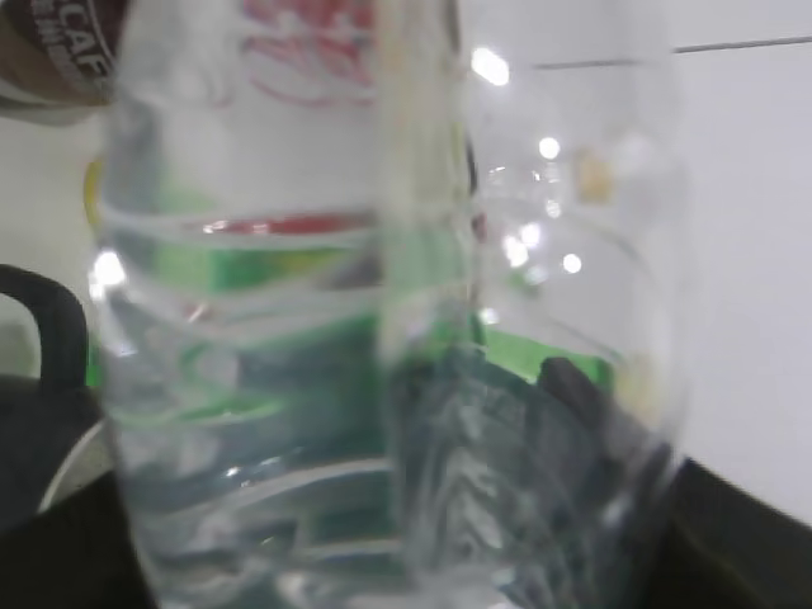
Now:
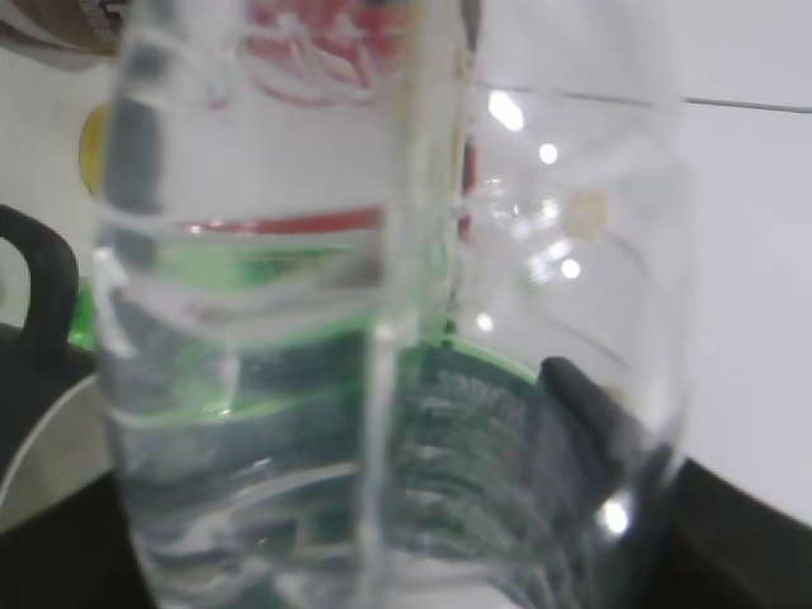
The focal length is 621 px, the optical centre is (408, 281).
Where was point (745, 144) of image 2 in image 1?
[746, 84]
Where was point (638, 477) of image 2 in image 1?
on the gripper
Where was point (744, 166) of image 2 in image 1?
[748, 107]
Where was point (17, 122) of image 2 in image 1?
[18, 182]
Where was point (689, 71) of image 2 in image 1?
[677, 21]
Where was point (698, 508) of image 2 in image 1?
on the gripper
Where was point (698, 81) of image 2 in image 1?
[688, 29]
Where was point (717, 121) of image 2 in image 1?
[713, 66]
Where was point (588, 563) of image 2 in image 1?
on the gripper
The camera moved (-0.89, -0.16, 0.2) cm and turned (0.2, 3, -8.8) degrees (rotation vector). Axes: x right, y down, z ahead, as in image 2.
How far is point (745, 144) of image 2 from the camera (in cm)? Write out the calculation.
In image 1: (746, 84)
Lens distortion: small
Without the rotation = (746, 84) rotated by (-0.2, -3, 8.8) degrees = (730, 142)
Disparity in x = 730 - 745 = -15 px
Pixels from centre = 730 - 408 = 322 px
Depth = (focal length * move right - pixels from centre * move ahead) / disparity = (621 * (-0.89) - 322 * 0.2) / (-15) = (-552.69 - 64.4) / (-15) = -617.09 / (-15) = 41.1 cm
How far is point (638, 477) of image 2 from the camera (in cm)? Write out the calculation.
In image 1: it moves with the camera, so can't triangulate
Depth by eye ~ 8.0 cm
